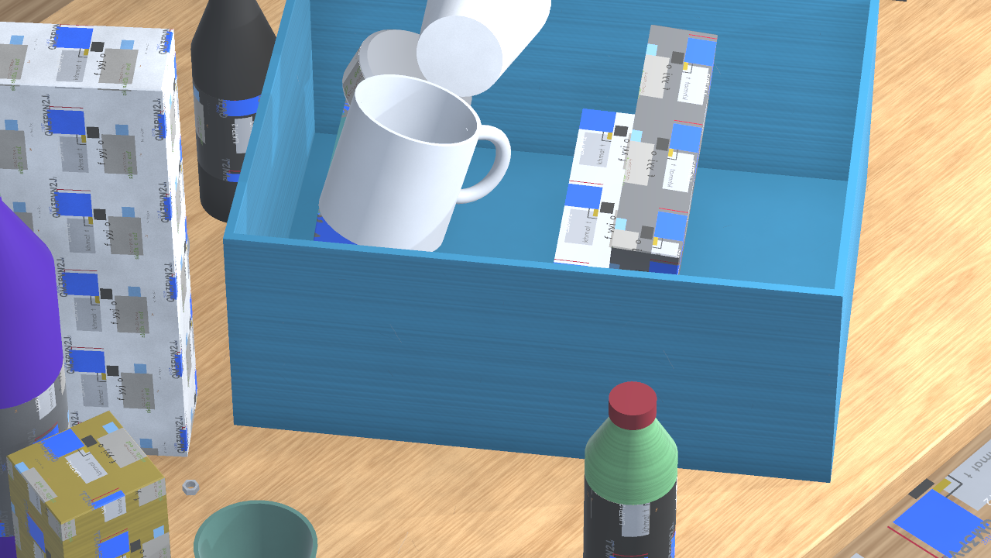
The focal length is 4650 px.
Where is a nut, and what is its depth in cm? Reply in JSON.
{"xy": [188, 484], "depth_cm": 307.0}
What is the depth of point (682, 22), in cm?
320.5
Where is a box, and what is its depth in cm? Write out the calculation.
Location: (663, 151)
Edges: (630, 145), (698, 157)
Apparent size = sqrt((698 - 630)^2 + (157 - 145)^2) = 69 px
Real size: about 4.6 cm
Distance from the camera = focal length * real size / apparent size = 4650 * 4.6 / 69 = 310.0 cm
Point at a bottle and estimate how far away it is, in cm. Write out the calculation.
Location: (630, 480)
Edges: (584, 469), (676, 471)
Apparent size = sqrt((676 - 584)^2 + (471 - 469)^2) = 92 px
Real size: about 5.8 cm
Distance from the camera = focal length * real size / apparent size = 4650 * 5.8 / 92 = 293.2 cm
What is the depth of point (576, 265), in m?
2.98
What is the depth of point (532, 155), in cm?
330.4
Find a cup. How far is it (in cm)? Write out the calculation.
Location: (475, 40)
Edges: (416, 48), (524, 48)
Apparent size = 524 - 416 = 108 px
Real size: about 7.7 cm
Distance from the camera = focal length * real size / apparent size = 4650 * 7.7 / 108 = 331.5 cm
